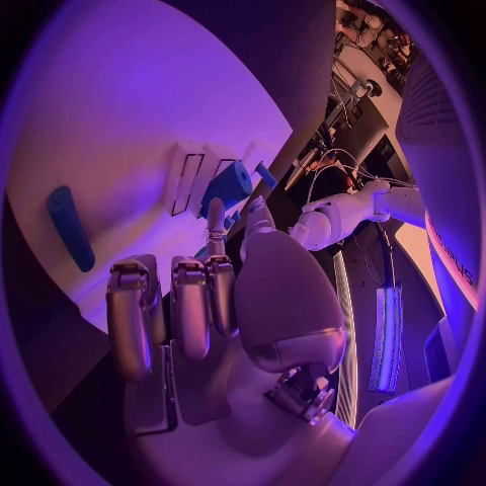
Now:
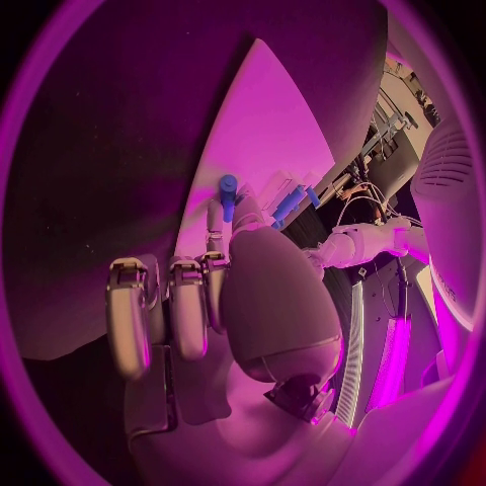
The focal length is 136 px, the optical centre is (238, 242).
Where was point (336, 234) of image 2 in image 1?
[307, 213]
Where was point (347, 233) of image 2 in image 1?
[320, 209]
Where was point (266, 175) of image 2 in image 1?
[148, 159]
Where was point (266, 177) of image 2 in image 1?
[150, 163]
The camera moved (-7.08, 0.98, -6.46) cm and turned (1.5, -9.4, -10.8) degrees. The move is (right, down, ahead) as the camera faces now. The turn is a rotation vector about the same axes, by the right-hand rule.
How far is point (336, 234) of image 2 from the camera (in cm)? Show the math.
In image 1: (307, 213)
Lens distortion: too large to triangulate
Depth by eye ≈ 36.2 cm
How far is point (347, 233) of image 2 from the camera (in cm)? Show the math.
In image 1: (320, 209)
Lens distortion: too large to triangulate
Depth by eye ≈ 35.3 cm
